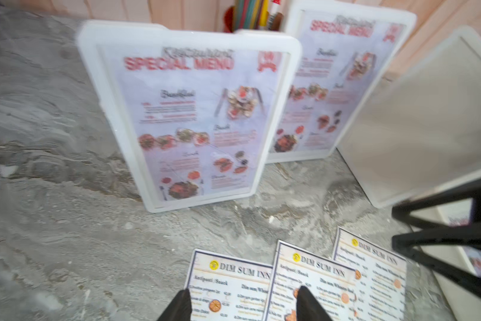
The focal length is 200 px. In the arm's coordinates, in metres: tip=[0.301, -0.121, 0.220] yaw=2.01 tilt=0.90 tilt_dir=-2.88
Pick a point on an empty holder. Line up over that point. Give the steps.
Empty holder: at (426, 117)
Going straight down, the gripper lands at: (211, 282)
Offset right in the picture ≈ 0.295 m
Offset up in the picture ≈ 0.209 m
Picture right, in the arm's axes = (cos(yaw), sin(yaw)) = (cos(2.01), sin(2.01)) = (-0.425, 0.905)
Picture up, in the arm's axes = (-sin(yaw), cos(yaw)) = (-0.905, -0.425)
Move = offset right · picture right + offset up · picture up = 0.295 · (-0.425, 0.905) + 0.209 · (-0.905, -0.425) = (-0.315, 0.178) m
Goal = tip + move = (0.301, -0.121) + (-0.315, 0.178) = (-0.014, 0.057) m
Length of the move = √((-0.315)² + 0.178²) = 0.362 m
Already lined up (within 0.02 m)? 0.362 ≥ 0.02, so no
